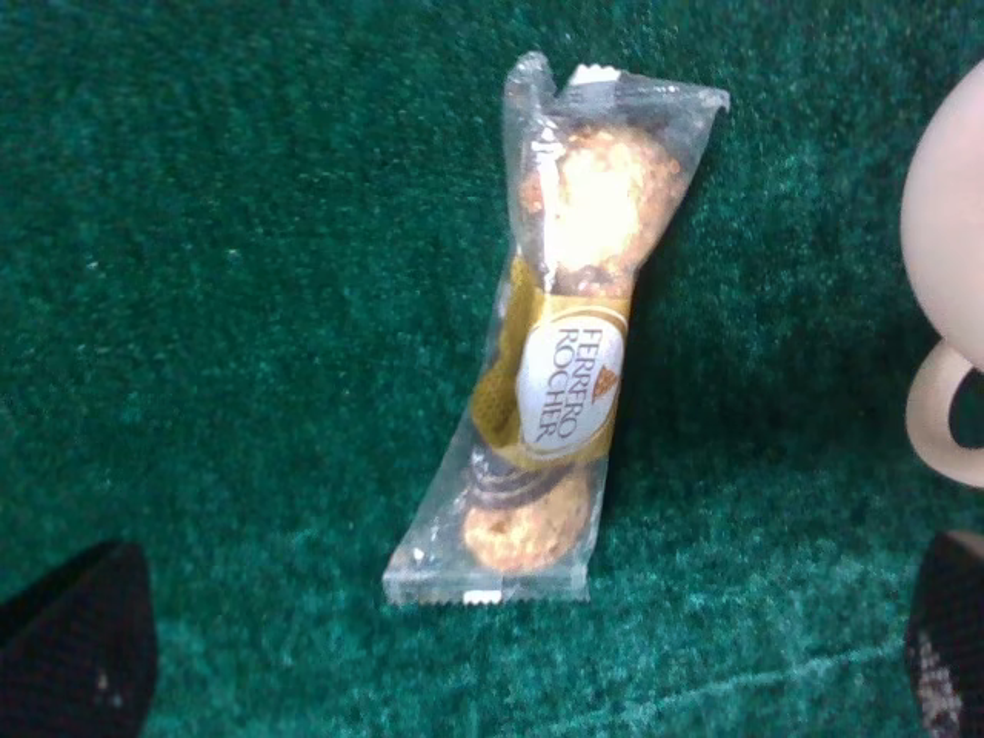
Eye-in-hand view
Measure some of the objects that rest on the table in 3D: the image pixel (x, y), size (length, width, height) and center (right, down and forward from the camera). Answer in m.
1. Ferrero Rocher chocolate pack: [600, 166], [0.135, 0.050, 0.042], [0.013, -0.002, 0.225] m

